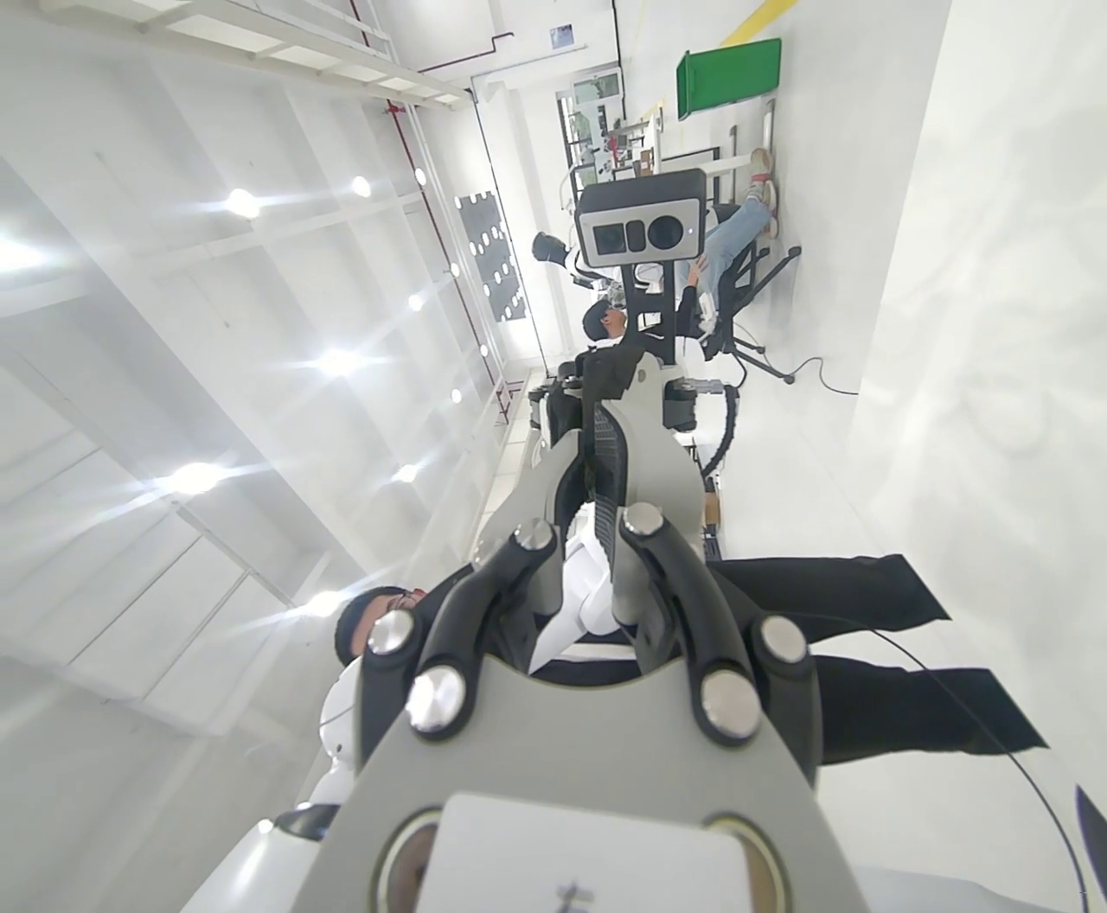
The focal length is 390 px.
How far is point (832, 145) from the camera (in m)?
1.56
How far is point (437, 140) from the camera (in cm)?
593.0
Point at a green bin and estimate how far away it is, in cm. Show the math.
Location: (716, 77)
Edge pixels: (677, 86), (779, 71)
Apparent size = sqrt((779 - 677)^2 + (86 - 71)^2) = 103 px
Actual size ≈ 49.4 cm
Distance = focal length * actual size / apparent size = 390 * 49.4 / 103 = 187.0 cm
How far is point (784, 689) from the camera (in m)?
0.06
